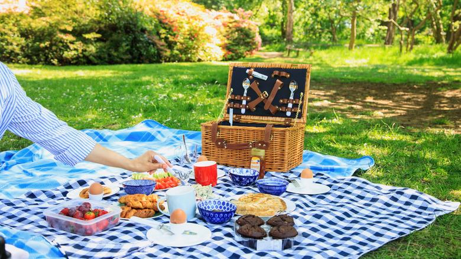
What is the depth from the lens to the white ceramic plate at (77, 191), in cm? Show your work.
Edges: (67, 193), (119, 190)
Physical span across the view: about 36.6 cm
Span in pixels = sqrt((119 - 67)^2 + (193 - 190)^2) = 52 px
Focal length: about 370 px
Distance = focal length * physical span / span in pixels = 370 * 36.6 / 52 = 260.4 cm
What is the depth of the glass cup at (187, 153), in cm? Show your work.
Edges: (174, 153), (197, 153)
Physical span across the view: about 21.2 cm
Span in pixels = 197 - 174 = 23 px
Distance = focal length * physical span / span in pixels = 370 * 21.2 / 23 = 341.0 cm
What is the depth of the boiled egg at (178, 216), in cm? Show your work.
Edges: (170, 216), (186, 216)
Physical span across the view: about 8.6 cm
Span in pixels = 186 - 170 = 16 px
Distance = focal length * physical span / span in pixels = 370 * 8.6 / 16 = 198.9 cm
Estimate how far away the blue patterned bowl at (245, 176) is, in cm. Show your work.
Edges: (228, 174), (259, 174)
Physical span across the view: about 23.3 cm
Span in pixels = 259 - 228 = 31 px
Distance = focal length * physical span / span in pixels = 370 * 23.3 / 31 = 278.1 cm
